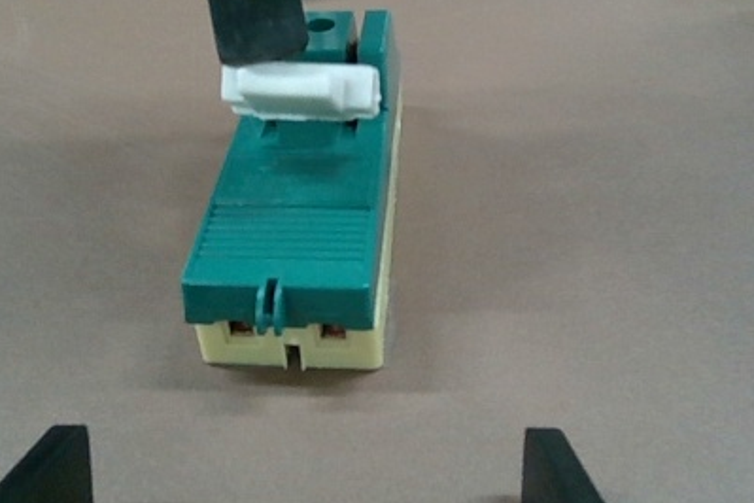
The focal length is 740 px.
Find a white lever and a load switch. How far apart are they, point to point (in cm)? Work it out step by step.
White lever: pixel (299, 84), depth ≈ 18.1 cm
Load switch: pixel (291, 233), depth ≈ 17.4 cm
Gap in the image plane ≈ 3.6 cm
Depth gap = 18.1 - 17.4 = 0.7 cm
Straight-line distance = √(gap in the image plane² + depth gap²) = √(3.6² + 0.7²) = 3.7 cm
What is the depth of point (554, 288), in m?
0.194
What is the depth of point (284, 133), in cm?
20.4
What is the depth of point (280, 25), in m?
0.181
